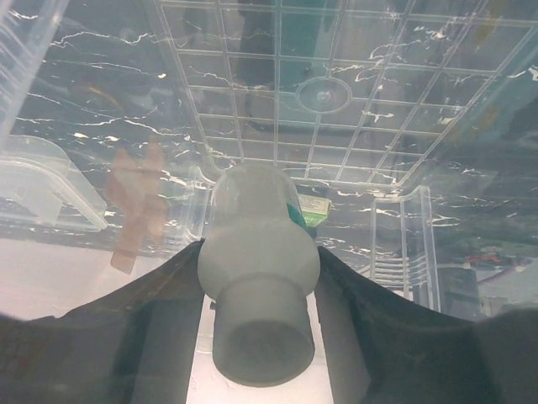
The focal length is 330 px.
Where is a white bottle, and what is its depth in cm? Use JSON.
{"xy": [258, 261], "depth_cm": 11.6}
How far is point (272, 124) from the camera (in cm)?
18.0
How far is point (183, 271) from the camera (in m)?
0.111
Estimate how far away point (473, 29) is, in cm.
11.3
